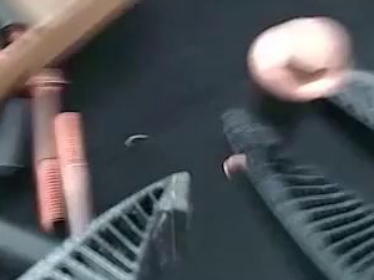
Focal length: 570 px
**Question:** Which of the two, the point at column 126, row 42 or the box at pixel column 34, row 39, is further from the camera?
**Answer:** point at column 126, row 42

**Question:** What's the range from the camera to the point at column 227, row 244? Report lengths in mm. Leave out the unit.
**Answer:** 268

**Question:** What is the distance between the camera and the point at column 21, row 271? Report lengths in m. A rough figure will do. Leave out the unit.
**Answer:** 0.25

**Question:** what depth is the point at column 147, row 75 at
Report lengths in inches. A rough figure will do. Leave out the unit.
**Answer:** 11

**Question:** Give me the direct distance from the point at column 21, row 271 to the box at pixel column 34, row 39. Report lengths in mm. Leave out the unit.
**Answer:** 99

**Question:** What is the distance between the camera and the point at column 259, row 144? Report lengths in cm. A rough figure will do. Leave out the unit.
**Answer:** 15

